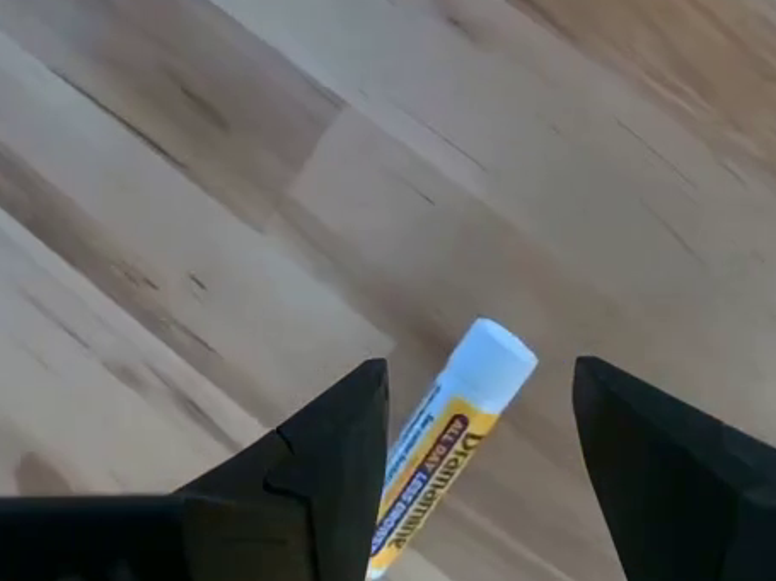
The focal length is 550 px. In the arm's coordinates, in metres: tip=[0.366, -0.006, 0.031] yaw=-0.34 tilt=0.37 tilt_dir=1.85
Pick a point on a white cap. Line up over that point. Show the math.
White cap: pixel (492, 360)
Where the gripper would land: (504, 354)
Offset right in the image ≈ -0.002 m
Offset up in the image ≈ -0.002 m
Image right, in the arm's axes = (cos(yaw), sin(yaw)) = (cos(-0.34), sin(-0.34)) = (0.943, -0.333)
Image up, in the arm's axes = (-sin(yaw), cos(yaw)) = (0.333, 0.943)
Move = offset right × image right + offset up × image up = -0.002 × (0.943, -0.333) + (-0.002) × (0.333, 0.943) = (-0.003, -0.001) m
Target = tip + move = (0.366, -0.006) + (-0.003, -0.001) = (0.363, -0.007) m
Length of the move = √((-0.003)² + (-0.001)²) = 0.003 m
Already lined up (within 0.02 m)? 0.003 < 0.02, so yes
